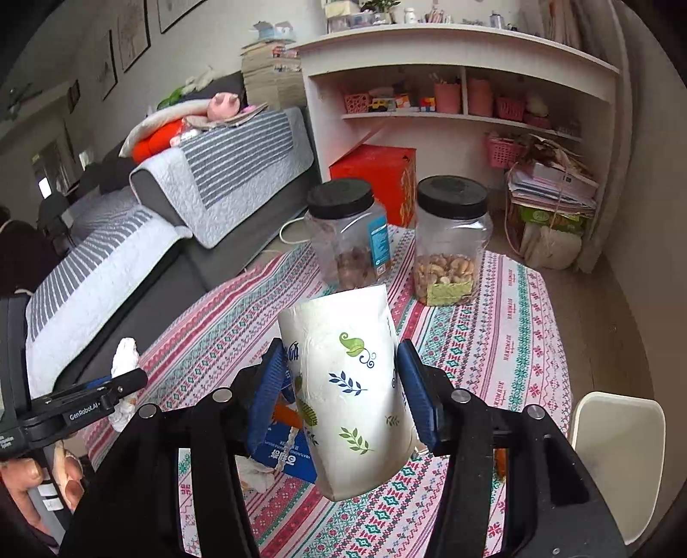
For this image, determine the depth of the spot at x=250, y=485.
8.3 inches
If you stretched a string from the spot at x=384, y=457 straight to the spot at x=513, y=142, how long would it be?
42.1 inches
Find out if the paper cup is farther than 7 inches from the camera
Reply YES or NO.
NO
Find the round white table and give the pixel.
no round white table visible
